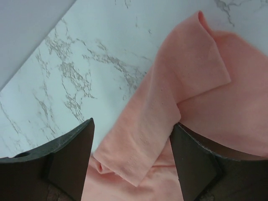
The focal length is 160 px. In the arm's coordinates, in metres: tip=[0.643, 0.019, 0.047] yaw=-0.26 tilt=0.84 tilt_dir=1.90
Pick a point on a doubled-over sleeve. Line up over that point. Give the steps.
Doubled-over sleeve: pixel (167, 104)
Where the gripper would land: (140, 118)
Offset right in the picture ≈ 0.027 m
Offset up in the picture ≈ 0.018 m
Picture right, in the arm's axes = (cos(yaw), sin(yaw)) = (cos(-0.26), sin(-0.26)) = (0.966, -0.257)
Picture up, in the arm's axes = (-sin(yaw), cos(yaw)) = (0.257, 0.966)
Move = offset right × picture right + offset up × picture up = 0.027 × (0.966, -0.257) + 0.018 × (0.257, 0.966) = (0.031, 0.010) m
New position = tip + move = (0.643, 0.019) + (0.031, 0.010) = (0.674, 0.029) m
Distance to move = √(0.031² + 0.010²) = 0.033 m
Lined up before the move (within 0.02 m)? 0.033 ≥ 0.02, so no
